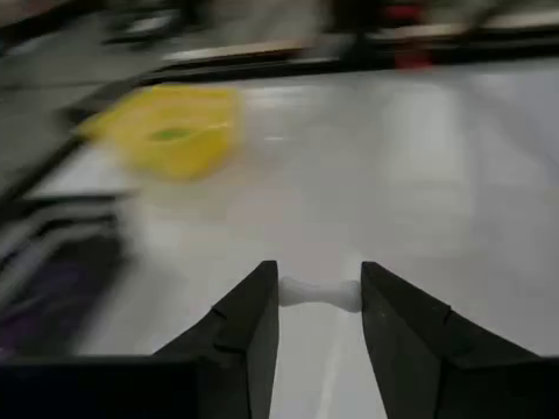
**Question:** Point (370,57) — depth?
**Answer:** 533mm

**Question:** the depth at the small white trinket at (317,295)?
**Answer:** 269mm

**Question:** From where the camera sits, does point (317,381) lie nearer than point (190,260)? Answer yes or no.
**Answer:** yes

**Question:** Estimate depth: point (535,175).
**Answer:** 318mm

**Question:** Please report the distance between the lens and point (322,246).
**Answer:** 304mm

